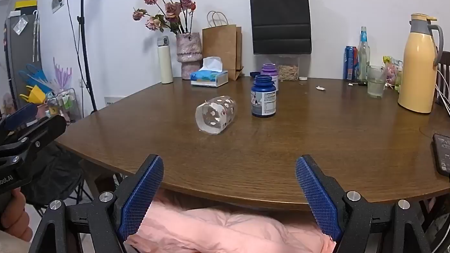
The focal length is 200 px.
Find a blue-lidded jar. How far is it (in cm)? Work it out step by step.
Location: (264, 88)
Edge pixels: (263, 74), (263, 117)
Apparent size = 117 - 74 = 43 px
Real size ≈ 10.2 cm
Depth = focal length · real size / apparent size = 200 · 10.2 / 43 = 47.4 cm
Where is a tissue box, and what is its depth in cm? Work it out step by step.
Location: (203, 78)
Edge pixels: (190, 78), (228, 79)
Apparent size = √((228 - 190)² + (79 - 78)²) = 38 px
Real size ≈ 15.9 cm
Depth = focal length · real size / apparent size = 200 · 15.9 / 38 = 83.7 cm
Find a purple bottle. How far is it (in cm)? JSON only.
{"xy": [269, 70], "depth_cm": 64.4}
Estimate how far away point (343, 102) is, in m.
0.545
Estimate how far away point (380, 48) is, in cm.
73.3
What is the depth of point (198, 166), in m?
0.308
